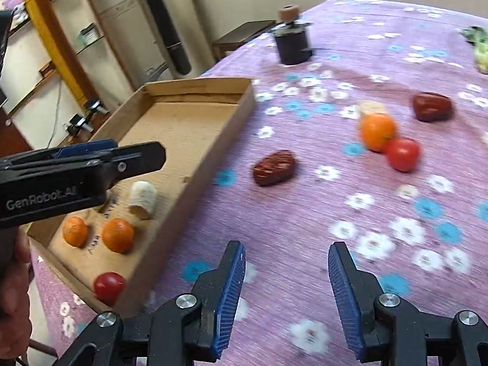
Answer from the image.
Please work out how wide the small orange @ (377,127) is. roughly 1.3 in
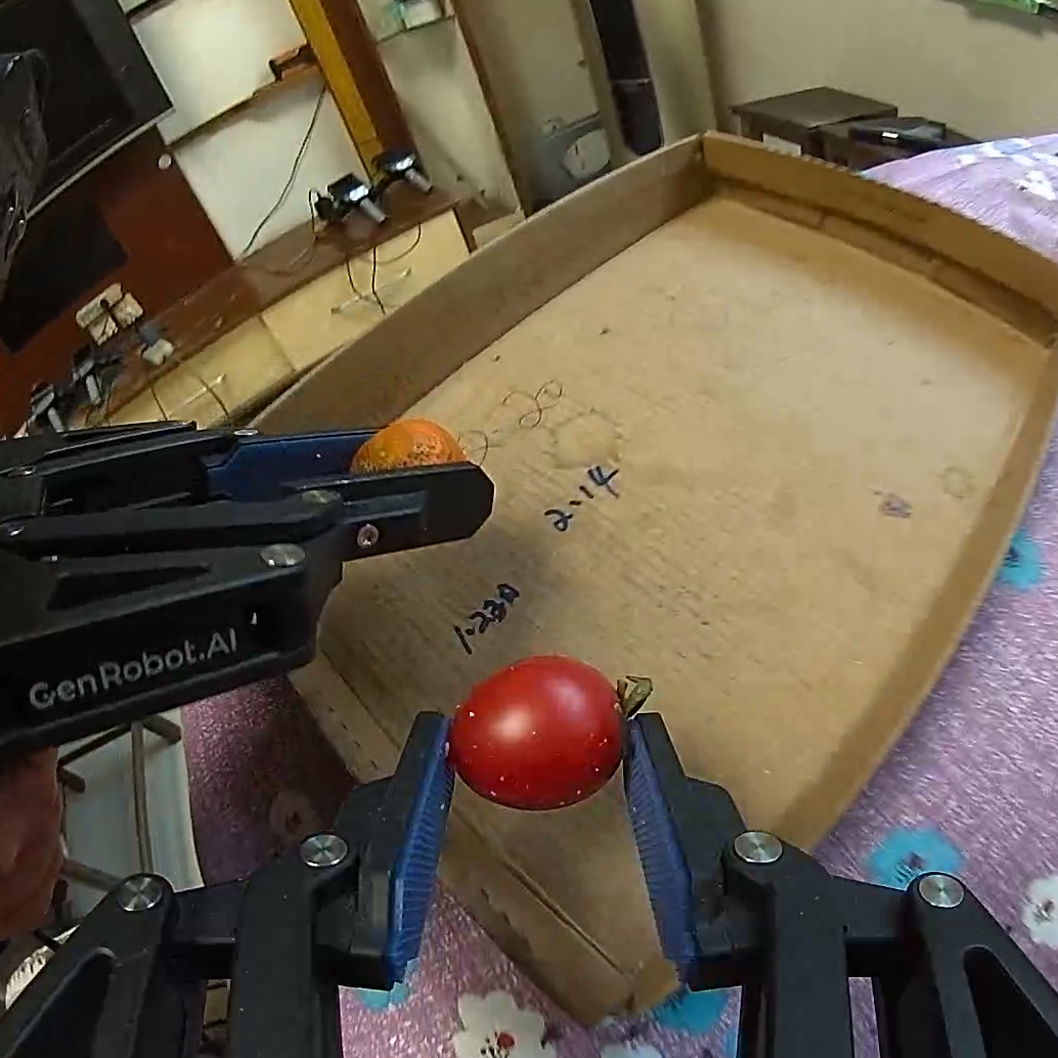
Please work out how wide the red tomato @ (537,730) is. roughly 1.2 in
